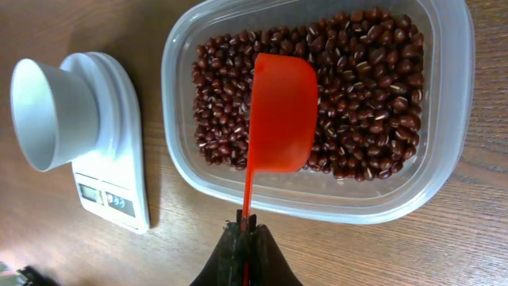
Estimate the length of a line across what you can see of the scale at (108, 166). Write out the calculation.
Actual span: about 14.4 cm
Opposite edges: (22, 150), (141, 140)
Span in pixels = sqrt((141 - 22)^2 + (150 - 140)^2) = 119 px
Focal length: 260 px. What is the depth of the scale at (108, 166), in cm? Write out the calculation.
Depth = focal length * actual span / span in pixels = 260 * 14.4 / 119 = 31.5 cm
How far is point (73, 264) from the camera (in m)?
0.485
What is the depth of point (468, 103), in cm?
9.3
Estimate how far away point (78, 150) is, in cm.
27.8
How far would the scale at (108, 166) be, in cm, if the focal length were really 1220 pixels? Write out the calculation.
Depth = focal length * actual span / span in pixels = 1220 * 14.4 / 119 = 147.6 cm
